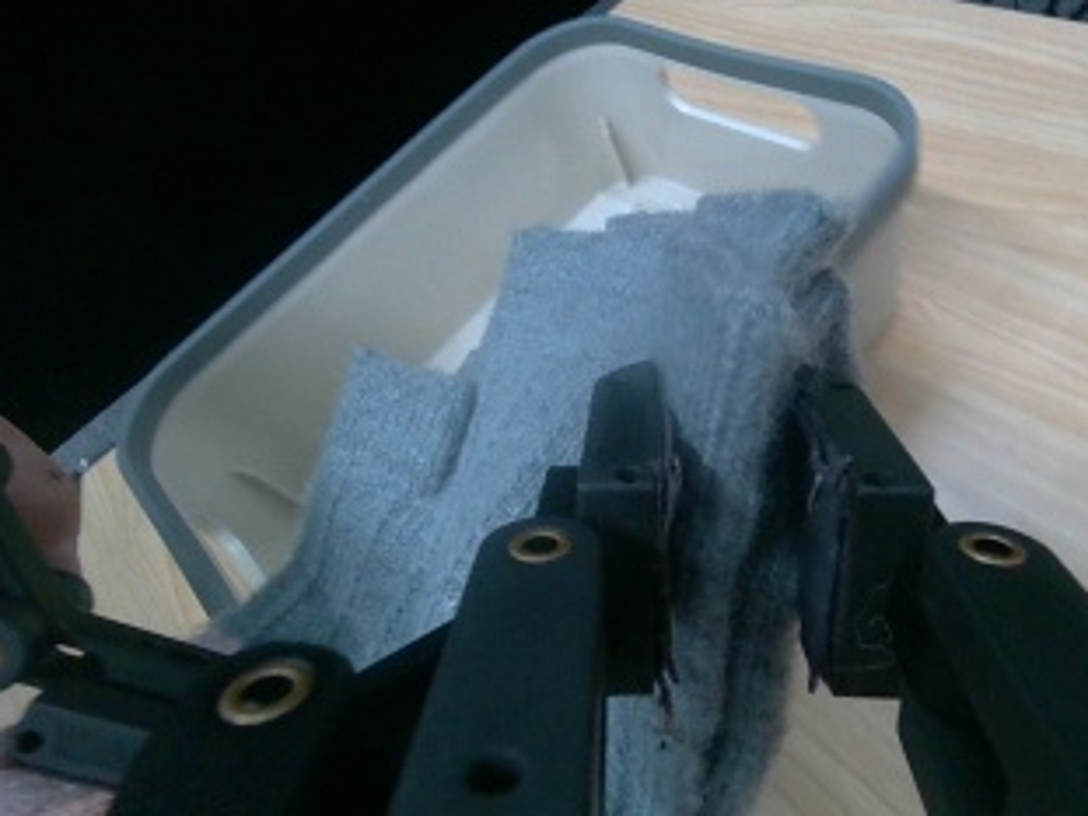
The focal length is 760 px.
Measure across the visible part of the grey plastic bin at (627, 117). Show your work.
True span ≈ 28.5 cm
Edge pixels: (122, 471), (823, 69)
Span in pixels = √((823 − 122)² + (471 − 69)²) = 808 px
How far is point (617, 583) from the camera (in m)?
0.077
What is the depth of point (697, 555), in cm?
9.2
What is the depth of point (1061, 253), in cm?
30.3
